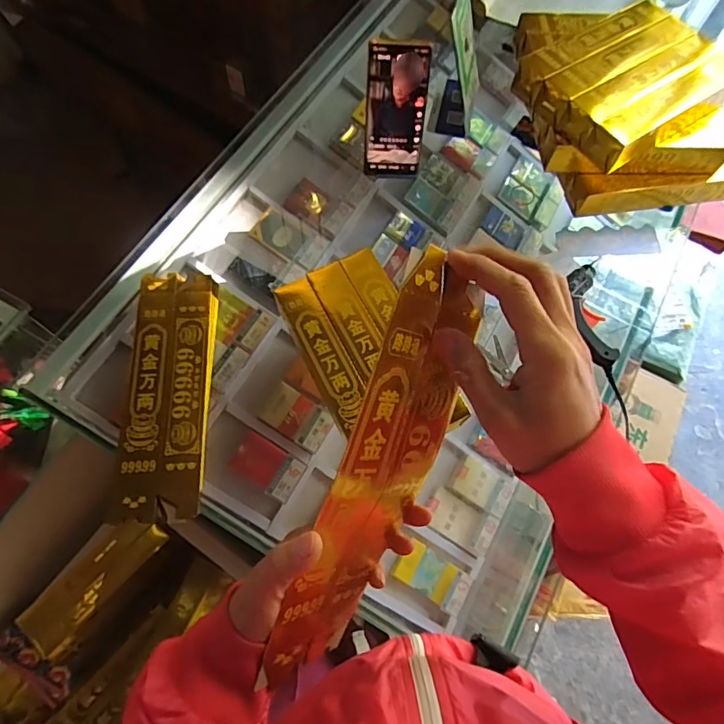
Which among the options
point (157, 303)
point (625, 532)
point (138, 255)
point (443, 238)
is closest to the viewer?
point (625, 532)

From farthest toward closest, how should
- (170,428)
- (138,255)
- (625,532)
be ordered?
1. (138,255)
2. (170,428)
3. (625,532)

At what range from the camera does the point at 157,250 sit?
63.3cm

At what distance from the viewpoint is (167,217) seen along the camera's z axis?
64.6cm

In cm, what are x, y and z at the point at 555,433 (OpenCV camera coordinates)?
(10.2, 3.8, 25.4)

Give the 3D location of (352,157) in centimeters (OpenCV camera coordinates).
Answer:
(-1.4, -30.8, 72.4)

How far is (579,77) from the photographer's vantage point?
1.853 feet

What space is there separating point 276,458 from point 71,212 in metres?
1.292

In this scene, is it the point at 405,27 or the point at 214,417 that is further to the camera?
the point at 405,27

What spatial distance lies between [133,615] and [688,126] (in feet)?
3.838

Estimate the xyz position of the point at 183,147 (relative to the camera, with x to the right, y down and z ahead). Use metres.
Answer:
(-0.574, -0.688, 1.549)

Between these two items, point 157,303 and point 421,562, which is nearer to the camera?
point 157,303

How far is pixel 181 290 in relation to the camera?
1.885ft

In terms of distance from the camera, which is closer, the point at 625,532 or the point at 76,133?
the point at 625,532

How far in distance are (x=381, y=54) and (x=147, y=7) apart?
1.220m

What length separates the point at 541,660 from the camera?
1.207 m

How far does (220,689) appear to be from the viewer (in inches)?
11.44

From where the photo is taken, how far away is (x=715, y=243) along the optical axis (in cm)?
91.6

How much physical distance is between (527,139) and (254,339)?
1.573 ft

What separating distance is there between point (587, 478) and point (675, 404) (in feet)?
2.261

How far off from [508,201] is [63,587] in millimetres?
1004

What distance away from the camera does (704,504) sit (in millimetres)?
269

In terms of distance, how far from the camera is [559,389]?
0.817 feet
